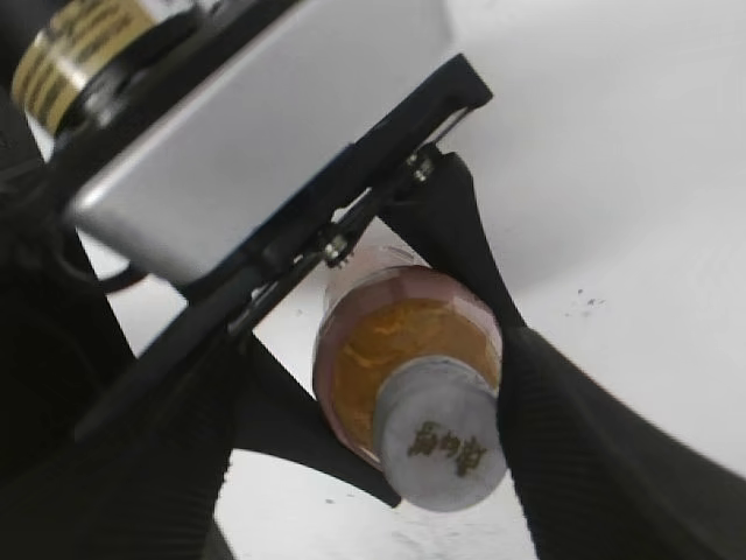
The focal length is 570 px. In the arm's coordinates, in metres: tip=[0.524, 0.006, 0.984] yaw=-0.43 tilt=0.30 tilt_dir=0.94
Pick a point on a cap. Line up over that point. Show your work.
Cap: at (443, 446)
Going straight down, the gripper lands at: (362, 344)
Gap right in the picture ≈ 0.015 m
Gap up in the picture ≈ -0.013 m
Picture right, in the arm's axes = (cos(yaw), sin(yaw)) = (cos(-0.43), sin(-0.43)) = (0.909, -0.417)
Picture up, in the arm's axes = (-sin(yaw), cos(yaw)) = (0.417, 0.909)
Move = gap right · picture right + gap up · picture up = 0.015 · (0.909, -0.417) + (-0.013) · (0.417, 0.909) = (0.008, -0.018) m
Target = tip + move = (0.524, 0.006) + (0.008, -0.018) = (0.532, -0.012) m
Length of the move = √(0.008² + (-0.018)²) = 0.01970 m
Lined up to begin with (within 0.02 m)? 0.01970 < 0.02, so yes
